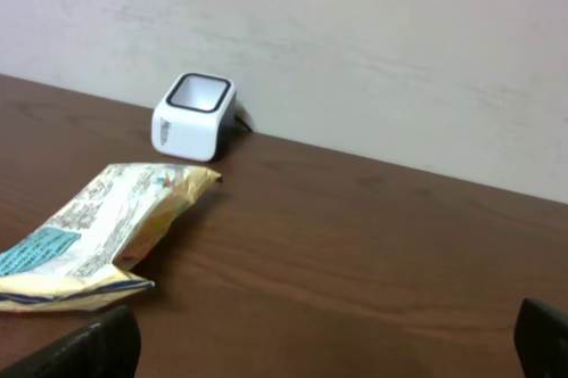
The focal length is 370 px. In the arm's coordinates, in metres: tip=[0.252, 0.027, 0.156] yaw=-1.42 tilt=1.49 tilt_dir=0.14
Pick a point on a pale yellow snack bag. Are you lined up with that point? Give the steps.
Pale yellow snack bag: at (59, 272)
Going straight down, the gripper lands: below the picture
Gap right in the picture ≈ -0.162 m
Gap up in the picture ≈ 0.126 m
Picture right, in the arm's axes = (cos(yaw), sin(yaw)) = (cos(-1.42), sin(-1.42)) = (0.150, -0.989)
Picture up, in the arm's axes = (-sin(yaw), cos(yaw)) = (0.989, 0.150)
Move = gap right * picture right + gap up * picture up = -0.162 * (0.150, -0.989) + 0.126 * (0.989, 0.150) = (0.100, 0.179) m
Target = tip + move = (0.252, 0.027) + (0.100, 0.179) = (0.352, 0.206) m
Length of the move = sqrt(0.100^2 + 0.179^2) = 0.205 m
Lined up (within 0.02 m)? 0.205 >= 0.02, so no
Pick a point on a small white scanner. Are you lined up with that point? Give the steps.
Small white scanner: at (194, 114)
Going straight down, the gripper lands: below the picture
Gap right in the picture ≈ -0.158 m
Gap up in the picture ≈ 0.409 m
Picture right, in the arm's axes = (cos(yaw), sin(yaw)) = (cos(-1.42), sin(-1.42)) = (0.150, -0.989)
Picture up, in the arm's axes = (-sin(yaw), cos(yaw)) = (0.989, 0.150)
Move = gap right * picture right + gap up * picture up = -0.158 * (0.150, -0.989) + 0.409 * (0.989, 0.150) = (0.381, 0.218) m
Target = tip + move = (0.252, 0.027) + (0.381, 0.218) = (0.633, 0.245) m
Length of the move = sqrt(0.381^2 + 0.218^2) = 0.439 m
Lined up (within 0.02 m)? 0.439 >= 0.02, so no
